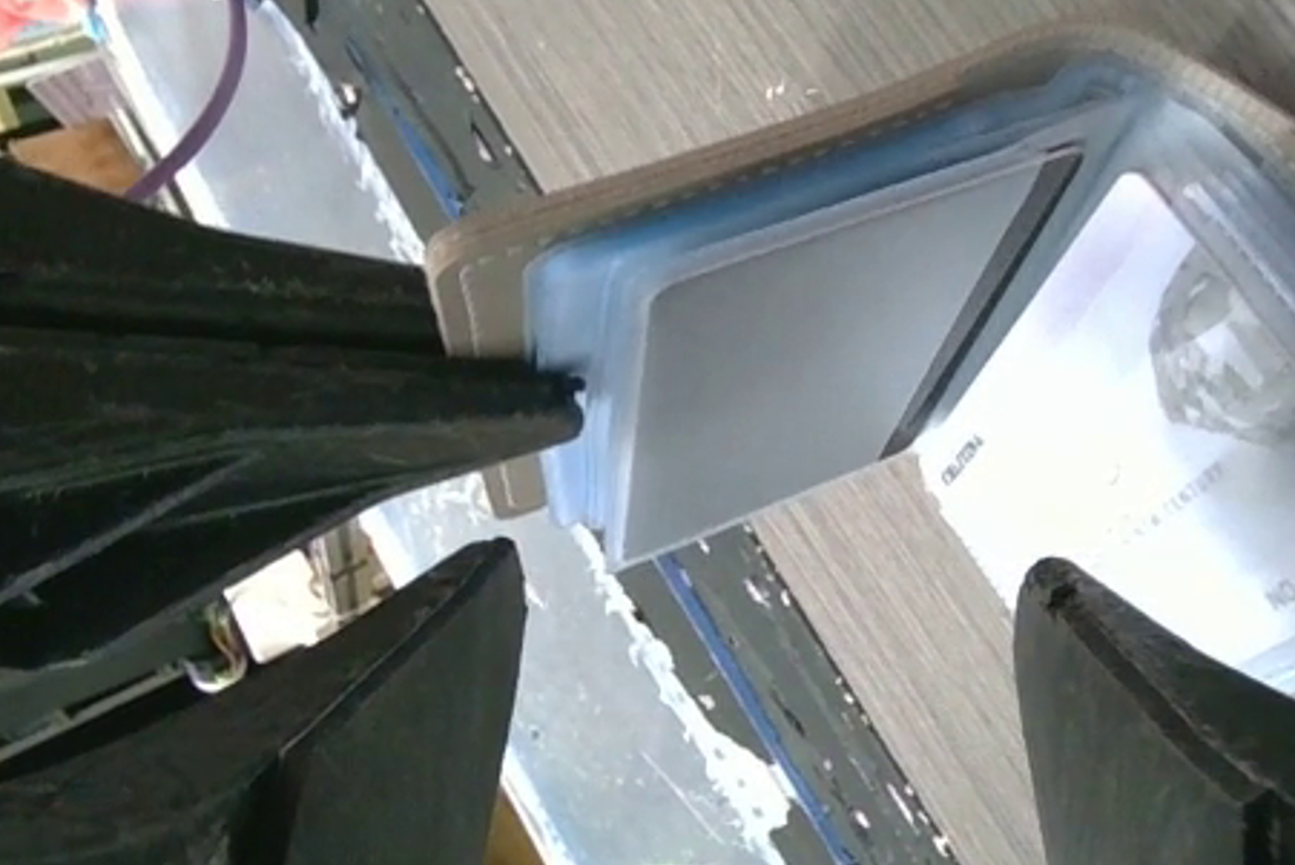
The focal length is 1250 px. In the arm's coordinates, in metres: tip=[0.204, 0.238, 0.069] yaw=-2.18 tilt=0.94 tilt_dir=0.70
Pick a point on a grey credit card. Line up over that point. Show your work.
Grey credit card: pixel (825, 340)
Where the gripper would land: (1078, 409)
Offset right in the image ≈ -0.015 m
Offset up in the image ≈ 0.018 m
Image right, in the arm's axes = (cos(yaw), sin(yaw)) = (cos(-2.18), sin(-2.18)) = (-0.572, -0.820)
Image up, in the arm's axes = (-sin(yaw), cos(yaw)) = (0.820, -0.572)
Move = offset right × image right + offset up × image up = -0.015 × (-0.572, -0.820) + 0.018 × (0.820, -0.572) = (0.023, 0.002) m
Target = tip + move = (0.204, 0.238) + (0.023, 0.002) = (0.227, 0.240) m
Distance to move = √(0.023² + 0.002²) = 0.023 m
Lined up to begin with (within 0.02 m)? 0.023 ≥ 0.02, so no
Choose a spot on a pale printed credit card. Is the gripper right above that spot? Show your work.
Pale printed credit card: pixel (1224, 441)
Where the gripper would land: (1078, 409)
Offset right in the image ≈ 0.023 m
Offset up in the image ≈ 0.009 m (measured in the arm's xy plane; from this camera angle, the point appears below the landing spot)
Image right, in the arm's axes = (cos(yaw), sin(yaw)) = (cos(-2.18), sin(-2.18)) = (-0.572, -0.820)
Image up, in the arm's axes = (-sin(yaw), cos(yaw)) = (0.820, -0.572)
Move = offset right × image right + offset up × image up = 0.023 × (-0.572, -0.820) + 0.009 × (0.820, -0.572) = (-0.006, -0.024) m
Target = tip + move = (0.204, 0.238) + (-0.006, -0.024) = (0.198, 0.214) m
Distance to move = √((-0.006)² + (-0.024)²) = 0.025 m
Lined up (within 0.02 m)? 0.025 ≥ 0.02, so no
